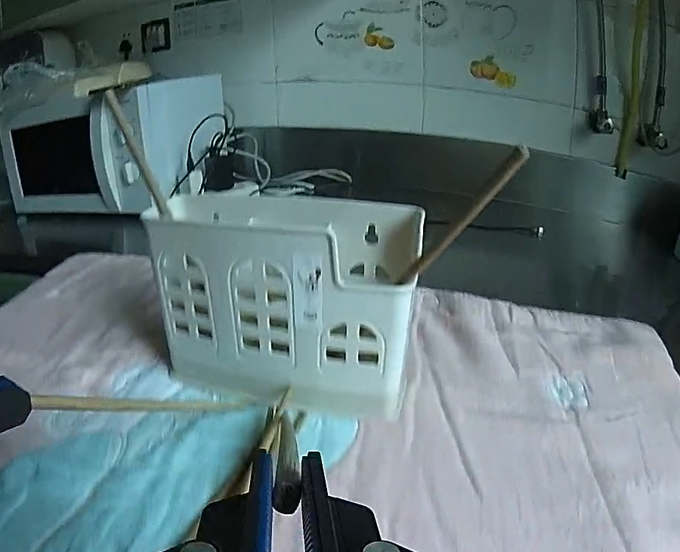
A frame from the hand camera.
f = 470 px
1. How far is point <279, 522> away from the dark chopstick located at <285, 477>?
0.159 m
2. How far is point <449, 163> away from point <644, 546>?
0.860 m
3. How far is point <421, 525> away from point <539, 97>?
0.911 m
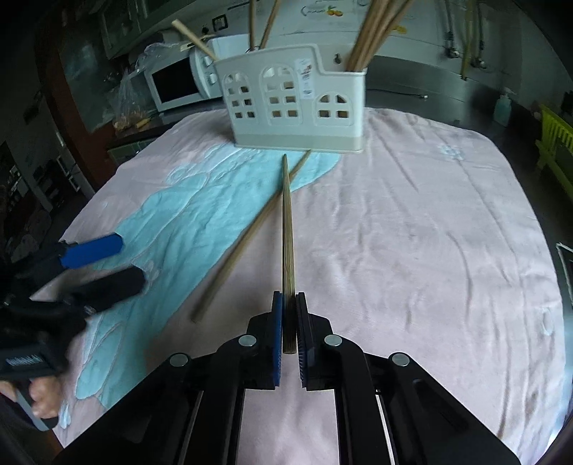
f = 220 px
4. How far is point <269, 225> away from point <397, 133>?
0.266 m
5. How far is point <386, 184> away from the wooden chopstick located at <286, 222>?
0.121 m
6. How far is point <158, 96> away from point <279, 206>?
0.986 m
